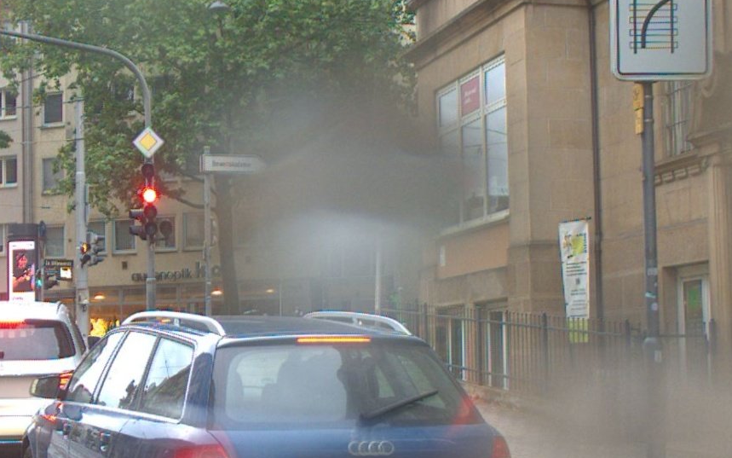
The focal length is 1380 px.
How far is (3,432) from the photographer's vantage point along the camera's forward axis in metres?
11.0

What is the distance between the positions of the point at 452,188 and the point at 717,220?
708cm

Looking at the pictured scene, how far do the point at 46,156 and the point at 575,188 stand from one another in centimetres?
4686

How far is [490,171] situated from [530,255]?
1.94 meters

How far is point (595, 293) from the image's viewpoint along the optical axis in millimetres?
18482

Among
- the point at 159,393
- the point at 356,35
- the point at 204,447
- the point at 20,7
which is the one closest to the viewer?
the point at 204,447

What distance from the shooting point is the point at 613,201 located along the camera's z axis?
18506mm

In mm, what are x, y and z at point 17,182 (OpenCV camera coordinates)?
(-16051, -2092, 62341)

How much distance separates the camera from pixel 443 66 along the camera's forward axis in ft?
70.6

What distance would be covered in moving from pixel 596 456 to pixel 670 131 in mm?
5874

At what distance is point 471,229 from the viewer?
803 inches

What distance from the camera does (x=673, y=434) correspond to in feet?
48.5

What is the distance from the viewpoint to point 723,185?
1500cm

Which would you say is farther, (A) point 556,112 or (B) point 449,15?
(B) point 449,15

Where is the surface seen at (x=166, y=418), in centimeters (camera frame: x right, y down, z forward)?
(-85, 77, 583)

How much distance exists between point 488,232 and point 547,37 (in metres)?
2.80

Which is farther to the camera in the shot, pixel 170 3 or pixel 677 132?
pixel 170 3

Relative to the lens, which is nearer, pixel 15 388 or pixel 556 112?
pixel 15 388

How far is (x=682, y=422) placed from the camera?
16.1 m

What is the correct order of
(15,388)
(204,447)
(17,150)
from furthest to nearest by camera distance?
(17,150) > (15,388) > (204,447)

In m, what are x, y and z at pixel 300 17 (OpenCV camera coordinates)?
(-2.11, -6.42, 44.12)

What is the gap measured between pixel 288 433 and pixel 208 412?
0.35 m

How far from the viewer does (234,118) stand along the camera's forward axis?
53.2 m
